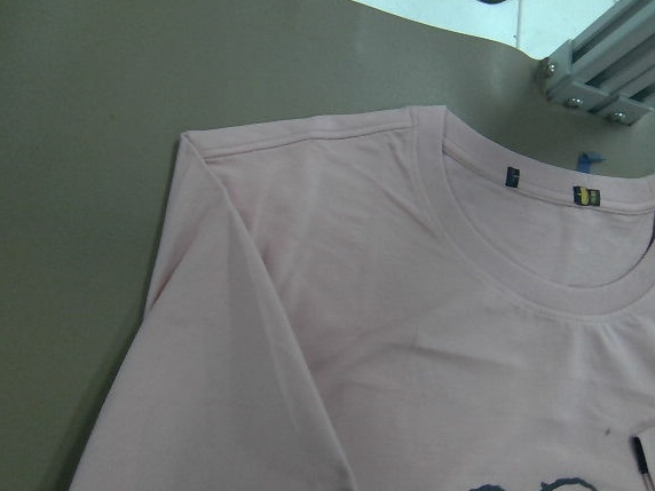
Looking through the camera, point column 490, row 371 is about 11.5 inches away.
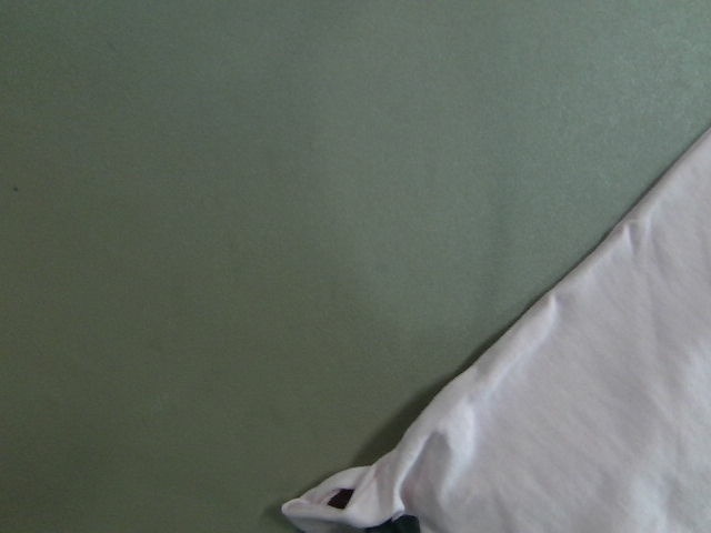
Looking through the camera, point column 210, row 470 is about 6.2 inches away.
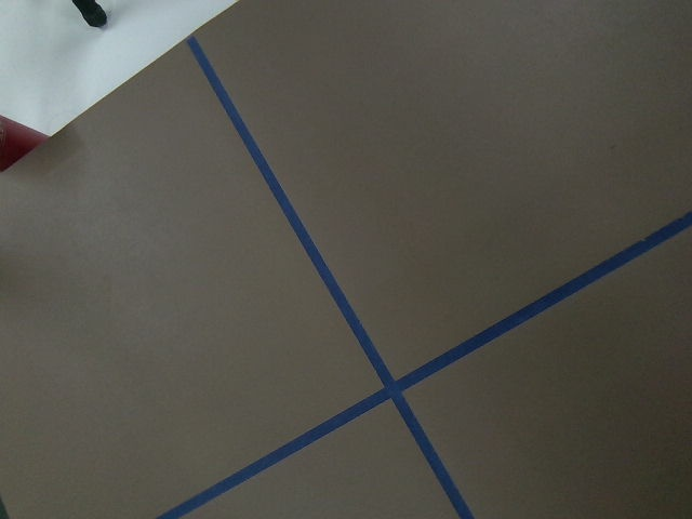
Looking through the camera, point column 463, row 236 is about 16.9 inches away.
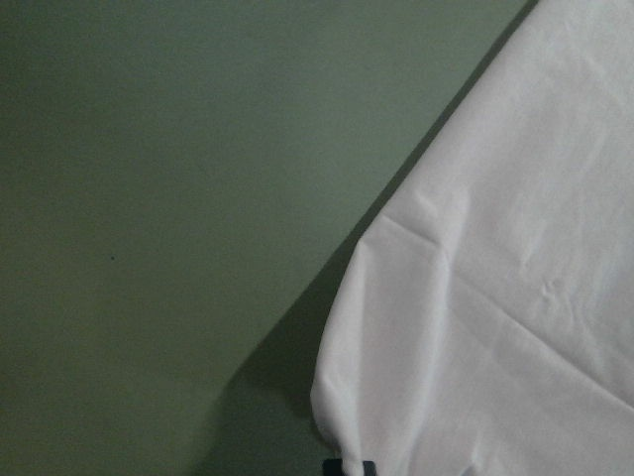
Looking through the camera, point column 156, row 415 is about 7.4 inches away.
